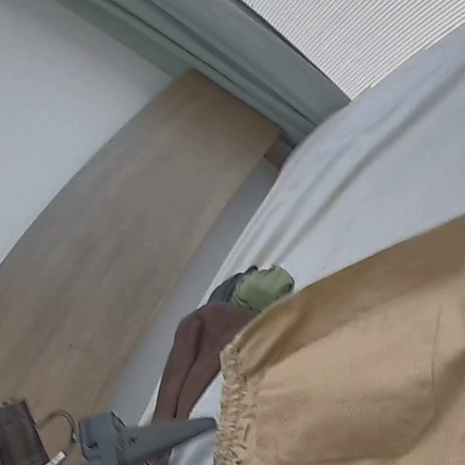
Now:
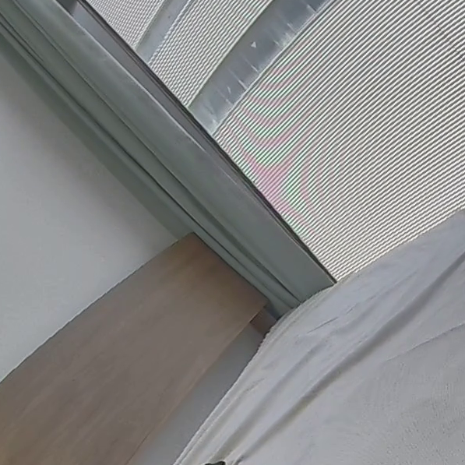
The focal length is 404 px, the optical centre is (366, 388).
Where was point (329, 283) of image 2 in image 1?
[346, 101]
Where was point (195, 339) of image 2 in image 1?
[210, 175]
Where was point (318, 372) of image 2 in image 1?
[349, 166]
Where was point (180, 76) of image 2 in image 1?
out of view
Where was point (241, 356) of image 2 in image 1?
[259, 187]
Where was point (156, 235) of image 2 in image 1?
[153, 78]
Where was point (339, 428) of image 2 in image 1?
[381, 198]
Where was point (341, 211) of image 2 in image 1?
[354, 22]
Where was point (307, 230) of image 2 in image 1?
[317, 48]
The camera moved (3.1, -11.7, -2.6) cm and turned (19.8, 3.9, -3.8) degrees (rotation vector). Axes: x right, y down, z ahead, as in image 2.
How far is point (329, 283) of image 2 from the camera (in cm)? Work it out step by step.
Match in image 1: (346, 101)
Lens distortion: too large to triangulate
Estimated depth ≈ 139.0 cm
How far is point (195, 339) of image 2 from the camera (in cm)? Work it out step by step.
Match in image 1: (210, 175)
Lens distortion: too large to triangulate
Estimated depth ≈ 123.6 cm
